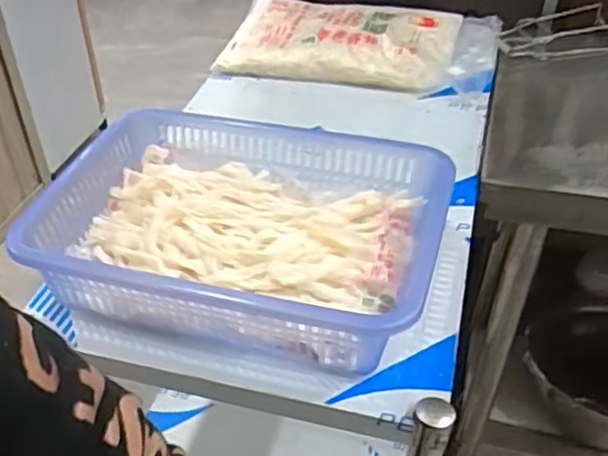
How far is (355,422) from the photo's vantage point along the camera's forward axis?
0.580 meters

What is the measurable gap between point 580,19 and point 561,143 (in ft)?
0.998

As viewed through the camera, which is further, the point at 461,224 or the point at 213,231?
the point at 461,224

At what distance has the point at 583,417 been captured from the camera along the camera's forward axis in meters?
1.159

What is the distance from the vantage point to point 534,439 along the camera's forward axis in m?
1.237

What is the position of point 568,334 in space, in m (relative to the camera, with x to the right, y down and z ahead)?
(0.495, 0.208, 1.326)

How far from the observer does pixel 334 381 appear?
60.1 centimetres

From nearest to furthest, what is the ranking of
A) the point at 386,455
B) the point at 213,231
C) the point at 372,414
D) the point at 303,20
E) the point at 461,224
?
the point at 372,414 → the point at 213,231 → the point at 461,224 → the point at 386,455 → the point at 303,20

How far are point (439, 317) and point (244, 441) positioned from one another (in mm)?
524

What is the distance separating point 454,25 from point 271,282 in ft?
2.315

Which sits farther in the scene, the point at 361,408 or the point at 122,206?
the point at 122,206

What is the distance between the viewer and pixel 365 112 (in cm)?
106.0

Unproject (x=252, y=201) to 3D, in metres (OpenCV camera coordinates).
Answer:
(-0.060, -0.027, 0.749)

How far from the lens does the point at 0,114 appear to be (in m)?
1.838

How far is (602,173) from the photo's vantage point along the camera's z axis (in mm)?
843

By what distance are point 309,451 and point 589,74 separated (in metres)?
0.750

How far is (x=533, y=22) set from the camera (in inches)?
44.60

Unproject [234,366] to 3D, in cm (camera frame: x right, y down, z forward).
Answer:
(-6.6, 13.1, 61.5)

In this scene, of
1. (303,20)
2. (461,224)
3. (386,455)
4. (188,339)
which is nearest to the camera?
(188,339)

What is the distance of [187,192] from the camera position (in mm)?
765

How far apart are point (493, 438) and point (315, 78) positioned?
0.708m

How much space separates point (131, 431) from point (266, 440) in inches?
31.90

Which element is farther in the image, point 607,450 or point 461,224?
point 607,450
